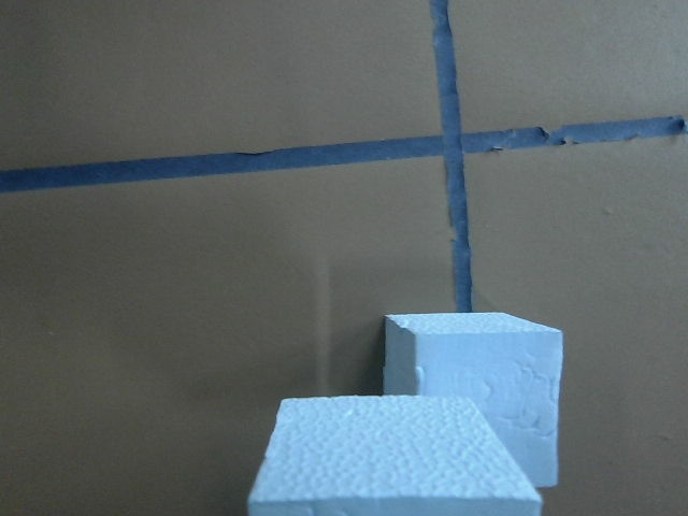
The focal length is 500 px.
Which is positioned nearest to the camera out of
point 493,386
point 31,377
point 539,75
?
point 493,386

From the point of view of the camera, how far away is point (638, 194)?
0.863 feet

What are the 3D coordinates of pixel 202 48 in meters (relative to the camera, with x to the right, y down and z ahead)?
(-0.065, -0.098, 0.230)

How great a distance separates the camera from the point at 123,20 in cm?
22.5

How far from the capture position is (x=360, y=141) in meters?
0.24

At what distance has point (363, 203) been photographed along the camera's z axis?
24.4 centimetres

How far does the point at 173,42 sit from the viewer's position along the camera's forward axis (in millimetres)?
228

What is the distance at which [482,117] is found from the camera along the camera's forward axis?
0.25m

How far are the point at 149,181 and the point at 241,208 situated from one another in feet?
0.14

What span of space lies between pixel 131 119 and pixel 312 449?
17.7cm

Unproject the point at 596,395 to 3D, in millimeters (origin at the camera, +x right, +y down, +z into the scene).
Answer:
(134, 71, 266)

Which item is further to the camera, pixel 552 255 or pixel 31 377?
pixel 552 255

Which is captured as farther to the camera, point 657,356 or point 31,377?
point 657,356

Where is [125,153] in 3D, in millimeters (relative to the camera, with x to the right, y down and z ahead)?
(-100, -49, 228)

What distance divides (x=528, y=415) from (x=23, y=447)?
224mm

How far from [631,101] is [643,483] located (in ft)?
0.67

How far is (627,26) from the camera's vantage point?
257 mm

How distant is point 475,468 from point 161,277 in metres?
0.17

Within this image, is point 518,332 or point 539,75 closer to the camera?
point 518,332

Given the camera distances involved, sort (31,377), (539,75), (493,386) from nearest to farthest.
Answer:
(493,386)
(31,377)
(539,75)

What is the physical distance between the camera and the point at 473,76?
24.8cm

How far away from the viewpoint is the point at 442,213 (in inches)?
9.82

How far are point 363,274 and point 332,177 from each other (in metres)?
0.05
